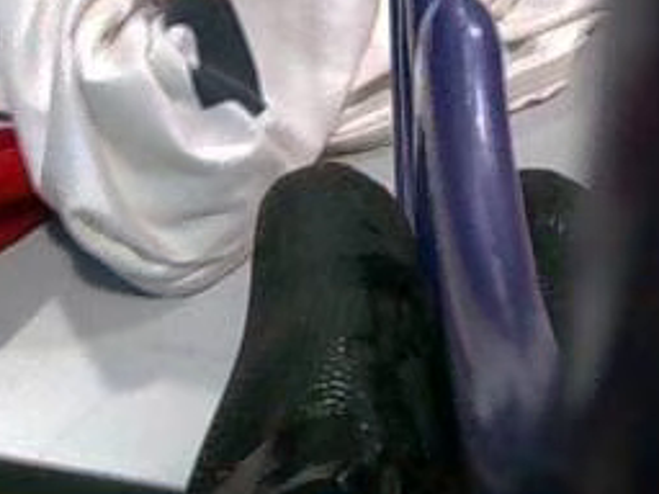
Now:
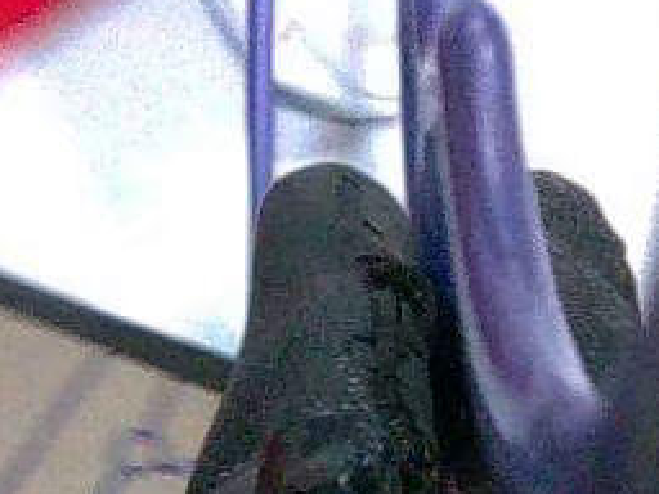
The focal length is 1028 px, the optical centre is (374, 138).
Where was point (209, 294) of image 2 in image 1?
[68, 423]
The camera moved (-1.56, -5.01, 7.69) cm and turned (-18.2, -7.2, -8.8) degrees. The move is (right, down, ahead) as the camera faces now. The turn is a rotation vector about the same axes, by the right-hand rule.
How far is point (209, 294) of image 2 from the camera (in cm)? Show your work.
Same point in image 1: (68, 423)
Lens distortion: small
With the camera's turn undone = (68, 423) rotated by (18.2, 7.2, 8.8) degrees = (198, 50)
Shift in y = 50 - 294 = -244 px
Pixels from centre = 50 - 138 = -88 px
Depth = (focal length · move down - pixels from centre · move ahead) / shift = (1028 · (-5.01) - (-88) · 7.69) / (-244) = (-5150.28 - (-676.72)) / (-244) = -4473.56 / (-244) = 18.3 cm
